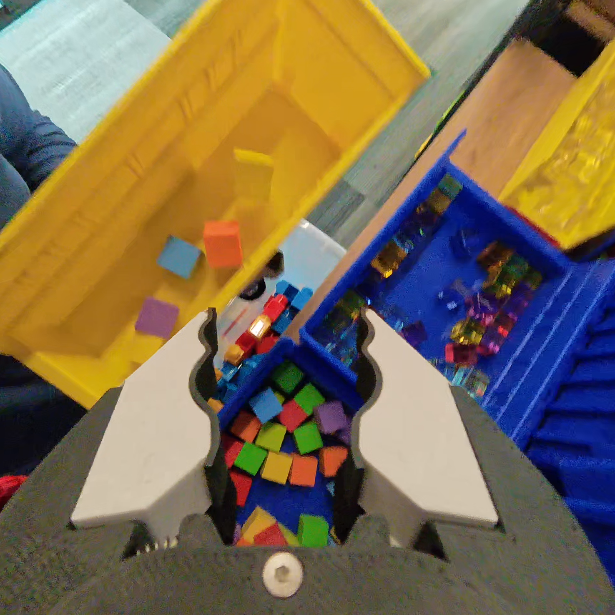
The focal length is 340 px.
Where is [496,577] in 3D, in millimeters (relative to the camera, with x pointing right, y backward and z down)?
(30, -51, 43)

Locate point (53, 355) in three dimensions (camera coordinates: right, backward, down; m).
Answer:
(-0.176, -0.218, 0.034)

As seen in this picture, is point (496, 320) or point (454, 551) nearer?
point (454, 551)

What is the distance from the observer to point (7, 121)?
30.6 cm

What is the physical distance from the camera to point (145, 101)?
0.595 feet

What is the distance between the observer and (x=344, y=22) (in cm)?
20.8

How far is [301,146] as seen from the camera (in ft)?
0.93

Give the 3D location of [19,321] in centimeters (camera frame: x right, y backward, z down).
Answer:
(-18.8, -20.7, 1.0)

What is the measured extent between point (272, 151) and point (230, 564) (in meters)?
0.28

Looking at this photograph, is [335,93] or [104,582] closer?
[104,582]

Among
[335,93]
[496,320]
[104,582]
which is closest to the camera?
[104,582]

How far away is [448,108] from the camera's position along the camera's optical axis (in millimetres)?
2064

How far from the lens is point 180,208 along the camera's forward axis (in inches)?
10.50

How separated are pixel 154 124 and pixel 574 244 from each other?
449mm

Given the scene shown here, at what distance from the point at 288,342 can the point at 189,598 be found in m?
0.28

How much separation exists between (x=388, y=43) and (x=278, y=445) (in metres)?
0.32

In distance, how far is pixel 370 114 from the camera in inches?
9.59

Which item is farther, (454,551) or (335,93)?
(335,93)

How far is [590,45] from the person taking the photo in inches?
24.44

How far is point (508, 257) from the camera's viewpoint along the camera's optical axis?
0.44m

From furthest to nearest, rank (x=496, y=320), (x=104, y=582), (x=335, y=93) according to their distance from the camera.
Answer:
1. (x=496, y=320)
2. (x=335, y=93)
3. (x=104, y=582)

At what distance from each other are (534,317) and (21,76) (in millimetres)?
2327

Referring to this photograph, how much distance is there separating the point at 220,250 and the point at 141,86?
10.2 centimetres
